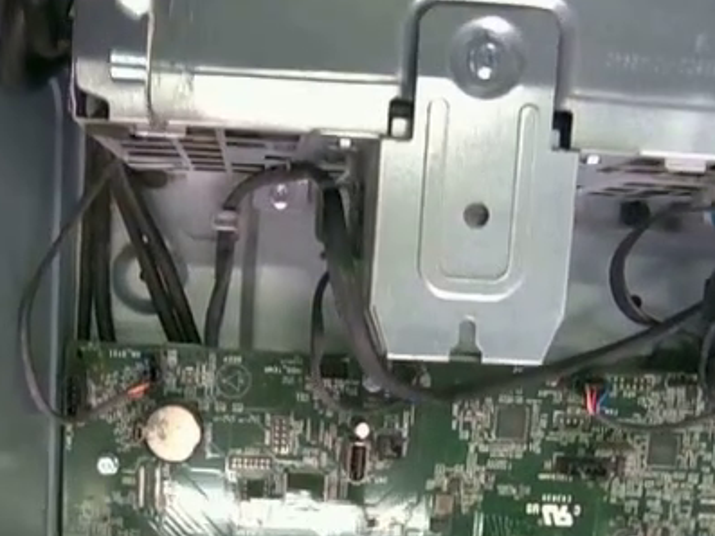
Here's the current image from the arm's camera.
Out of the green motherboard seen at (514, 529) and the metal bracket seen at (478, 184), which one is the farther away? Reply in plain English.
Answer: Depth comparison of the green motherboard seen at (514, 529) and the metal bracket seen at (478, 184): the farther is the green motherboard.
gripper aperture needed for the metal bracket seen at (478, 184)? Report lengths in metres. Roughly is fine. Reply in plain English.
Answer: The estimated width of the metal bracket seen at (478, 184) is 0.05 metres.
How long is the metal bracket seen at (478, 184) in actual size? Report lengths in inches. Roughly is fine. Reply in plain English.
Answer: The maximum extent of the metal bracket seen at (478, 184) is roughly 3 inches.
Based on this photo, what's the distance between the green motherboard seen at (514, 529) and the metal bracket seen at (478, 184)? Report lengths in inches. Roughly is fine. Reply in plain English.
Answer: distance from the green motherboard seen at (514, 529) to the metal bracket seen at (478, 184) is roughly 6 inches
